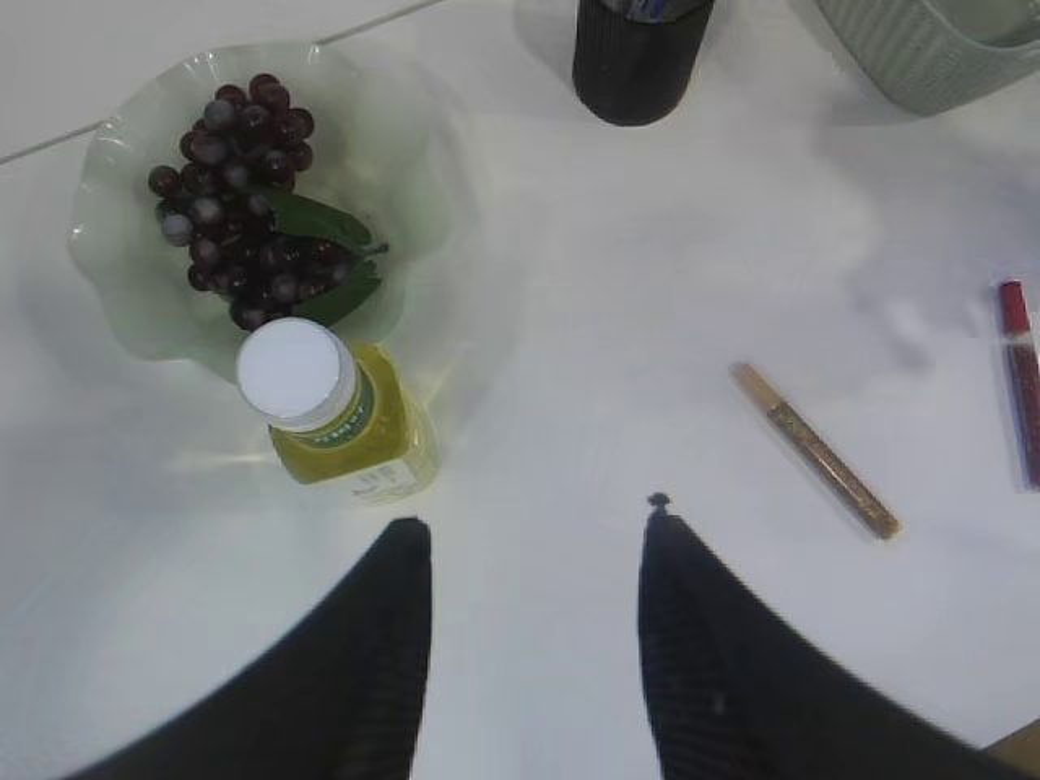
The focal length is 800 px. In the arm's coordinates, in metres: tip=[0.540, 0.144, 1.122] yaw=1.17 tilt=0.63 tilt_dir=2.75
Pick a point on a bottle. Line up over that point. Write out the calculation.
Bottle: pixel (337, 410)
Spot straight below the gripper: (527, 579)
Offset right in the picture ≈ -0.073 m
Offset up in the picture ≈ 0.060 m
Picture right, in the arm's axes = (cos(yaw), sin(yaw)) = (cos(1.17), sin(1.17)) = (0.390, 0.921)
Picture up, in the arm's axes = (-sin(yaw), cos(yaw)) = (-0.921, 0.390)
Move = offset right × picture right + offset up × picture up = -0.073 × (0.390, 0.921) + 0.060 × (-0.921, 0.390) = (-0.084, -0.044) m
Goal = tip + move = (0.540, 0.144) + (-0.084, -0.044) = (0.456, 0.100) m
Length of the move = √((-0.084)² + (-0.044)²) = 0.095 m
Lined up to begin with (within 0.02 m)? 0.095 ≥ 0.02, so no
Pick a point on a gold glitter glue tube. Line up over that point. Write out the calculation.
Gold glitter glue tube: pixel (767, 398)
Spot straight below the gripper: (527, 579)
Offset right in the picture ≈ 0.145 m
Offset up in the picture ≈ 0.108 m
Picture right, in the arm's axes = (cos(yaw), sin(yaw)) = (cos(1.17), sin(1.17)) = (0.390, 0.921)
Picture up, in the arm's axes = (-sin(yaw), cos(yaw)) = (-0.921, 0.390)
Move = offset right × picture right + offset up × picture up = 0.145 × (0.390, 0.921) + 0.108 × (-0.921, 0.390) = (-0.043, 0.176) m
Goal = tip + move = (0.540, 0.144) + (-0.043, 0.176) = (0.497, 0.320) m
Length of the move = √((-0.043)² + 0.176²) = 0.181 m
Lined up to begin with (within 0.02 m)? 0.181 ≥ 0.02, so no
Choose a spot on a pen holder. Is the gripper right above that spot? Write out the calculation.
Pen holder: pixel (634, 65)
Spot straight below the gripper: (527, 579)
Offset right in the picture ≈ 0.062 m
Offset up in the picture ≈ 0.302 m
Picture right, in the arm's axes = (cos(yaw), sin(yaw)) = (cos(1.17), sin(1.17)) = (0.390, 0.921)
Picture up, in the arm's axes = (-sin(yaw), cos(yaw)) = (-0.921, 0.390)
Move = offset right × picture right + offset up × picture up = 0.062 × (0.390, 0.921) + 0.302 × (-0.921, 0.390) = (-0.254, 0.175) m
Goal = tip + move = (0.540, 0.144) + (-0.254, 0.175) = (0.286, 0.319) m
Length of the move = √((-0.254)² + 0.175²) = 0.308 m
Lined up (within 0.02 m)? 0.308 ≥ 0.02, so no
